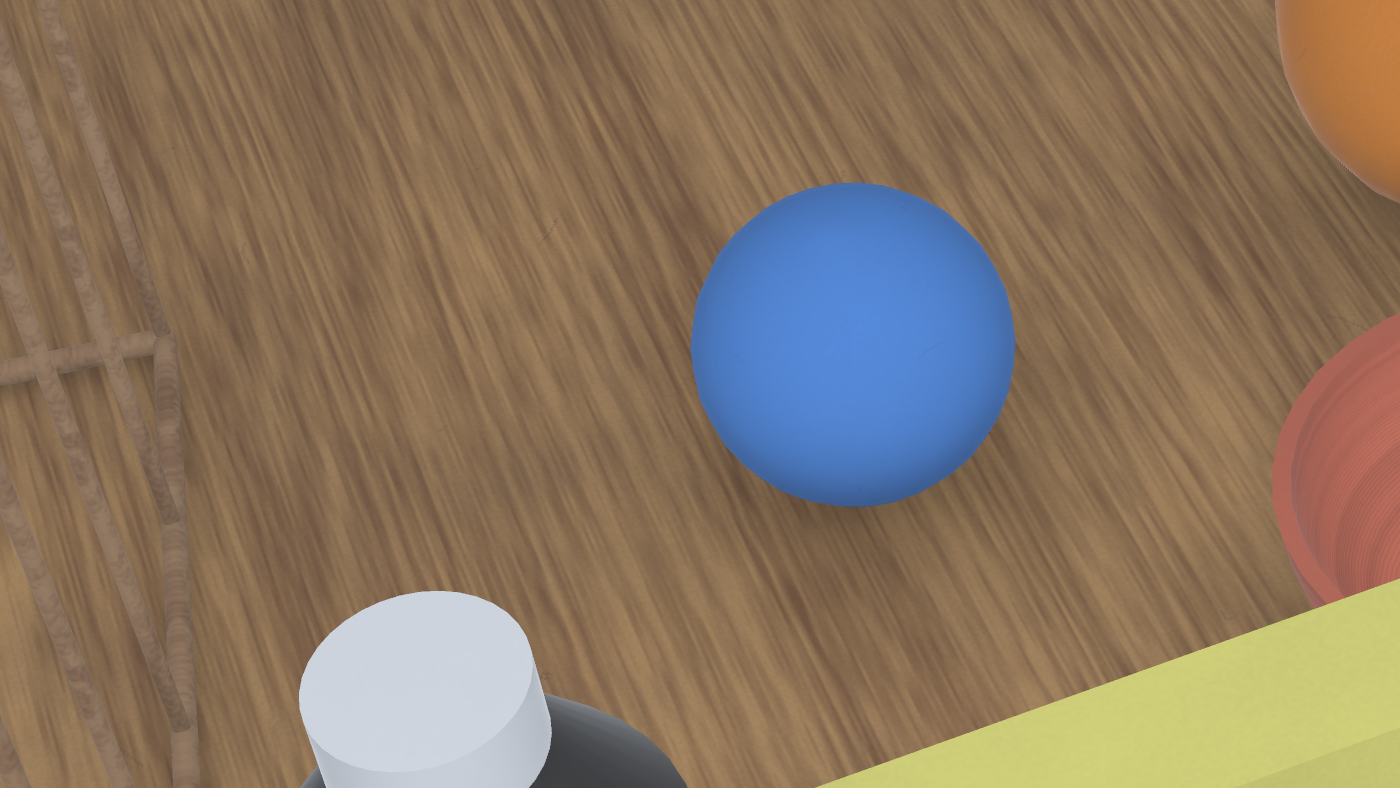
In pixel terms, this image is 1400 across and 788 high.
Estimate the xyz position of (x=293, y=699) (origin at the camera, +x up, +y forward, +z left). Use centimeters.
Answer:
(-5.2, 66.5, 6.9)

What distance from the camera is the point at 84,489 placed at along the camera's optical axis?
0.616 metres

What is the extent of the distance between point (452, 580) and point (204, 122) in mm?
143

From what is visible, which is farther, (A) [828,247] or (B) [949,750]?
(A) [828,247]

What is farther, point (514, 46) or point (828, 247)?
point (514, 46)

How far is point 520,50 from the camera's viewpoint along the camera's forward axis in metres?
0.780

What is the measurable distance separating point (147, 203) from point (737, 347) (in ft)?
0.547

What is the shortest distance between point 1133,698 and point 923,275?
8.23 inches

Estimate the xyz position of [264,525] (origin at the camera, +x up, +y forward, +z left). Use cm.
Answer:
(-2.3, 69.6, 7.7)

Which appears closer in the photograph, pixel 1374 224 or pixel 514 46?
pixel 1374 224

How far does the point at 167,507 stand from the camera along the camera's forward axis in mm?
690

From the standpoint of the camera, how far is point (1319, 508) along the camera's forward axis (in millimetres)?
630

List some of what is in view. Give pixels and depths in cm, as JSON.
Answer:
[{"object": "ball", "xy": [853, 345], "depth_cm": 63.8}]

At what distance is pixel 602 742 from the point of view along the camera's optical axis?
514mm

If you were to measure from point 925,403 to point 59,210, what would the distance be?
0.475ft

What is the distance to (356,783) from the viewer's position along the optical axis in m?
0.487

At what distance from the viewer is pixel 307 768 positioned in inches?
25.74

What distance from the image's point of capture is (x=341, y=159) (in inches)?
30.10
